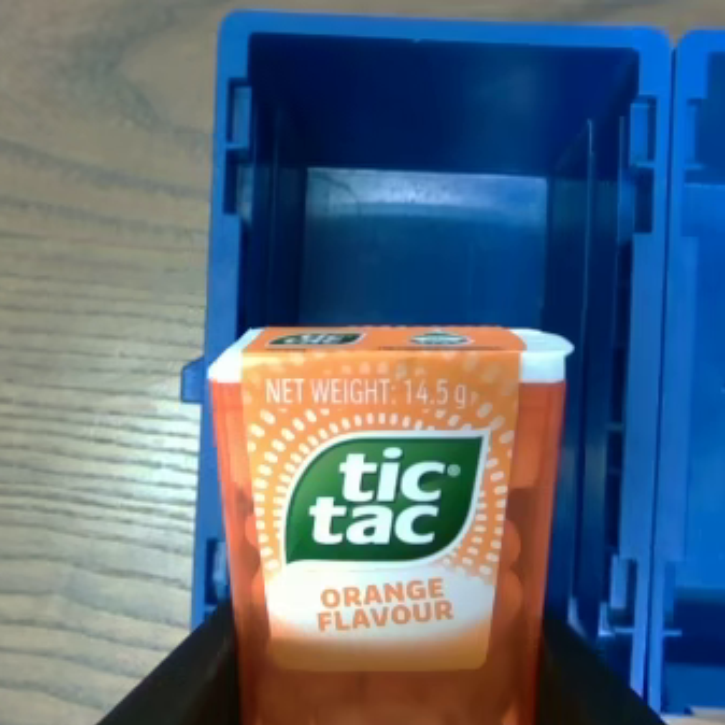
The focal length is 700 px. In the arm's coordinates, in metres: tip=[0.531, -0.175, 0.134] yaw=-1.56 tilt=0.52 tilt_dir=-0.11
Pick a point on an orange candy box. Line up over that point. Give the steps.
Orange candy box: pixel (390, 536)
Going straight down, the gripper lands at: (376, 647)
Offset right in the image ≈ 0.001 m
Offset up in the image ≈ 0.020 m
Image right, in the arm's axes = (cos(yaw), sin(yaw)) = (cos(-1.56), sin(-1.56)) = (0.011, -1.000)
Image up, in the arm's axes = (-sin(yaw), cos(yaw)) = (1.000, 0.011)
Move = offset right * image right + offset up * image up = 0.001 * (0.011, -1.000) + 0.020 * (1.000, 0.011) = (0.020, -0.001) m
Goal = tip + move = (0.531, -0.175) + (0.020, -0.001) = (0.551, -0.176) m
Distance to move = sqrt(0.020^2 + (-0.001)^2) = 0.02002 m
Lined up before the move (within 0.02 m)? 0.02002 >= 0.02, so no
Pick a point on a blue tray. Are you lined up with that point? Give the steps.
Blue tray: pixel (433, 237)
Going straight down, the gripper lands at: (376, 647)
Offset right in the image ≈ 0.018 m
Offset up in the image ≈ 0.091 m
Image right, in the arm's axes = (cos(yaw), sin(yaw)) = (cos(-1.56), sin(-1.56)) = (0.011, -1.000)
Image up, in the arm's axes = (-sin(yaw), cos(yaw)) = (1.000, 0.011)
Move = offset right * image right + offset up * image up = 0.018 * (0.011, -1.000) + 0.091 * (1.000, 0.011) = (0.091, -0.017) m
Goal = tip + move = (0.531, -0.175) + (0.091, -0.017) = (0.622, -0.192) m
Distance to move = sqrt(0.091^2 + (-0.017)^2) = 0.093 m
Lined up (within 0.02 m)? 0.093 >= 0.02, so no
